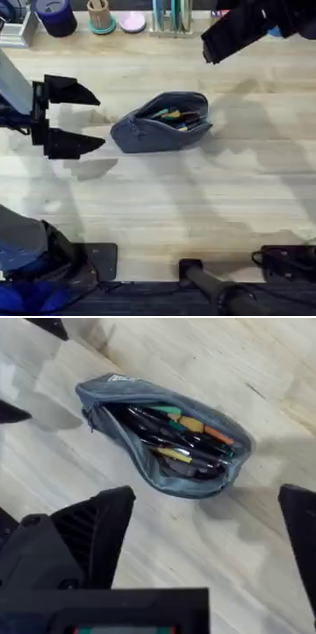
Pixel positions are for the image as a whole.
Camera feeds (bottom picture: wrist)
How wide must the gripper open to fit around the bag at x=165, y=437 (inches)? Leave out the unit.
3.9
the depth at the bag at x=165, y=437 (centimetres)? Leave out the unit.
42.4
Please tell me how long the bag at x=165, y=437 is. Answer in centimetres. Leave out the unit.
22.0
